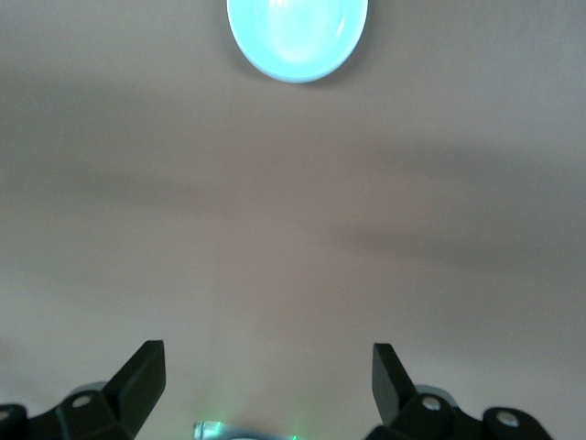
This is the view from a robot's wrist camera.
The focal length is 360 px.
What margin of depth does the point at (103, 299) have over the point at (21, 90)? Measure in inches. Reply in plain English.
Something like 4.6 inches.
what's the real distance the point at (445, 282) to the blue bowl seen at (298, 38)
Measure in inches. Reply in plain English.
Around 13.3 inches.
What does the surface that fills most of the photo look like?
It is a plain, smooth greyish surface with soft shadows across it.
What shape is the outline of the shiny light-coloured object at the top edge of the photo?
It has a rounded, oval outline that is cut off by the top of the photo.
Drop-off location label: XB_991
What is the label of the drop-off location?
The drop-off location label is XB_991.
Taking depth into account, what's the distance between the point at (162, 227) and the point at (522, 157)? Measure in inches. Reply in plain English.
16.9 inches
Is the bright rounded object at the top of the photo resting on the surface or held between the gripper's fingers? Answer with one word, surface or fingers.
Surface
